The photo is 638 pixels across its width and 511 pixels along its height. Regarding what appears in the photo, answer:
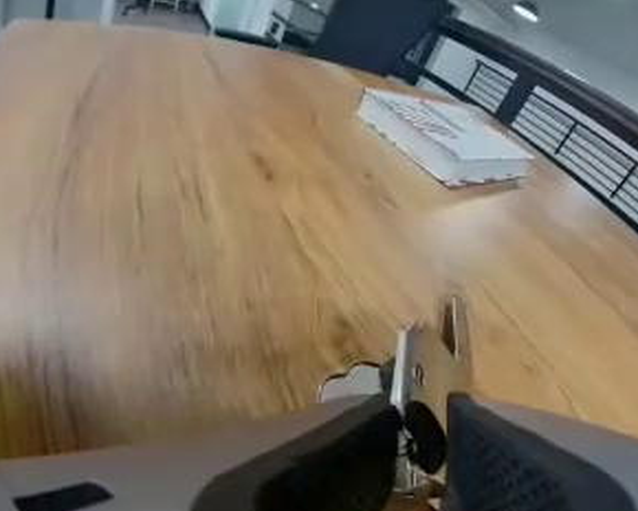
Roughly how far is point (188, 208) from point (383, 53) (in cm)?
106.3

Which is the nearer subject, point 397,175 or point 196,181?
point 196,181

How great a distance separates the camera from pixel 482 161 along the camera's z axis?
0.34 meters

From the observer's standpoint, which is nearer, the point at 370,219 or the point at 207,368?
the point at 207,368

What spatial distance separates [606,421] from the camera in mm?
149

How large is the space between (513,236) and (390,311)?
194 millimetres

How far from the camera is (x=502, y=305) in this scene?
21.2 centimetres

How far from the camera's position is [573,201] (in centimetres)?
48.3

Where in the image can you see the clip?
(421, 364)

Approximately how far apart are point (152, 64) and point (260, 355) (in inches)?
14.25

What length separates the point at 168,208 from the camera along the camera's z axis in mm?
201

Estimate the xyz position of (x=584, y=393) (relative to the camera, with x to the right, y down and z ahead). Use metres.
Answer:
(0.163, 0.095, 0.164)

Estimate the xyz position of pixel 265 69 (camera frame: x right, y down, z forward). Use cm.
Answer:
(-8.5, -25.1, 43.6)

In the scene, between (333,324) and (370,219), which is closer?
(333,324)

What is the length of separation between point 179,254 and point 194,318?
0.04m

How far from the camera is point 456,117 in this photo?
0.45 m

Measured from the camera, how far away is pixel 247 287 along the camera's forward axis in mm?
175

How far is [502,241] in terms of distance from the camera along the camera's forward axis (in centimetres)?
28.0
